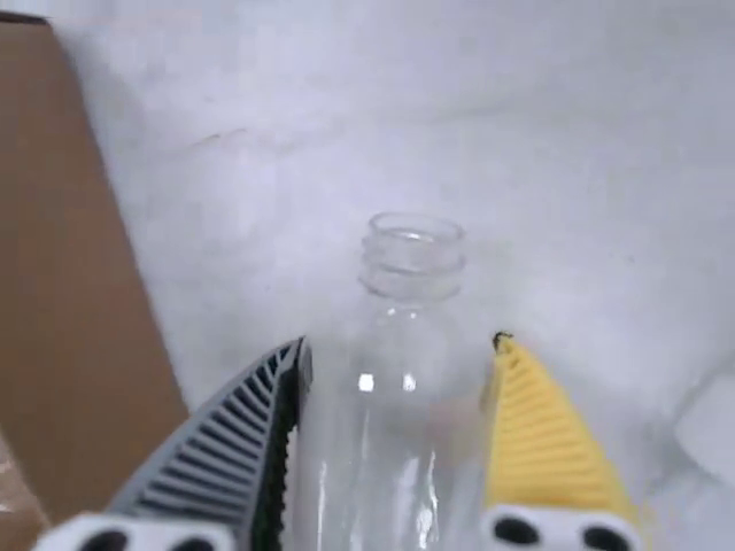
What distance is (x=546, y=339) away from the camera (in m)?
0.121

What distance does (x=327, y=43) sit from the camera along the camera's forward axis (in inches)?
4.09

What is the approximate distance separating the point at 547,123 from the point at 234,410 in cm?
8.3

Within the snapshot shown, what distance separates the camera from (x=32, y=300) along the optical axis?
4.14 inches

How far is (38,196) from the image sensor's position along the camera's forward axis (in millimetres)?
108

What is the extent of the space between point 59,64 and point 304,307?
75 mm

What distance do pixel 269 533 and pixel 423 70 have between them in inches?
3.43

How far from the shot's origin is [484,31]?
0.321 feet

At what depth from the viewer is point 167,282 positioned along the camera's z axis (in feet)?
0.434

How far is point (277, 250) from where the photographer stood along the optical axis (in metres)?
0.123

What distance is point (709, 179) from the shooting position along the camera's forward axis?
10.3cm

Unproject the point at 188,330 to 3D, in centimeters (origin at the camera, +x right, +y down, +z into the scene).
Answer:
(-4.5, 1.5, 13.7)

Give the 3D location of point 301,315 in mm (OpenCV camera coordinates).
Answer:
(-15, 10, 129)

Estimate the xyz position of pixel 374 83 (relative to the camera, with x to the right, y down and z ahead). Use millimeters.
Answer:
(3, -38, 104)

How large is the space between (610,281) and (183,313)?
0.103m

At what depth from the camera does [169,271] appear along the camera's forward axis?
0.131 metres

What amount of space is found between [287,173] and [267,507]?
68 millimetres

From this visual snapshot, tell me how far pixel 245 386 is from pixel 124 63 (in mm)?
74
